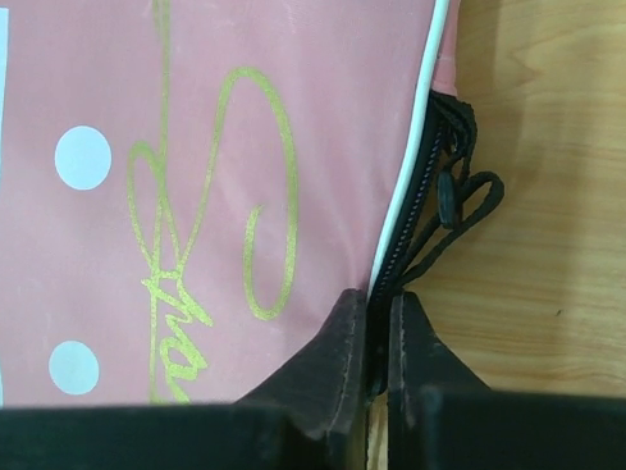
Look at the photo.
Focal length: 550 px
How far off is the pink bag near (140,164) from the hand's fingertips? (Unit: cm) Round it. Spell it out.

nine centimetres

